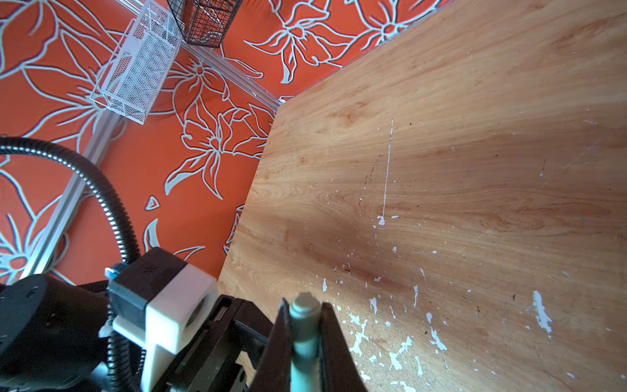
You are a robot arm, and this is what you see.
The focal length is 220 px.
<question>distance camera the spot at (272, 77)
I need it in centimeters.</question>
<answer>about 75.9 cm</answer>
<question>Guess how far the spot at (538, 287) is from the lens. I need it in centimeters.</question>
<answer>about 18.6 cm</answer>
<question>Measure the spot at (272, 77) to the spot at (270, 264), straight line. I need it in centimeters.</question>
<answer>about 58.2 cm</answer>
<question>Which one is closer to the lens, the spot at (293, 78) or the spot at (409, 134), in this image?</question>
<answer>the spot at (409, 134)</answer>
<question>is the spot at (453, 33) nearer to camera compared to the spot at (496, 35)
True or false?</question>
<answer>false</answer>
